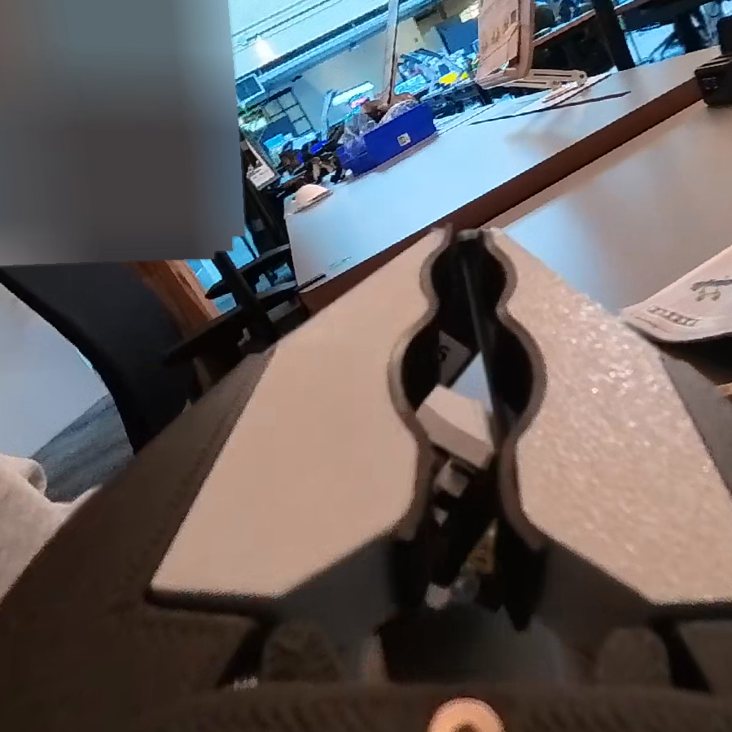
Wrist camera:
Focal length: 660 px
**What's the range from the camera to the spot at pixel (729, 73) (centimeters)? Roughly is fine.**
about 66 centimeters

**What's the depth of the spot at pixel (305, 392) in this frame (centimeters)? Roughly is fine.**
about 9 centimeters

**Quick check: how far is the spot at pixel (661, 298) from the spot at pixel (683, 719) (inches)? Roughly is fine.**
about 15 inches

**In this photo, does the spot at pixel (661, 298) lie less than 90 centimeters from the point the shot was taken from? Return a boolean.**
true

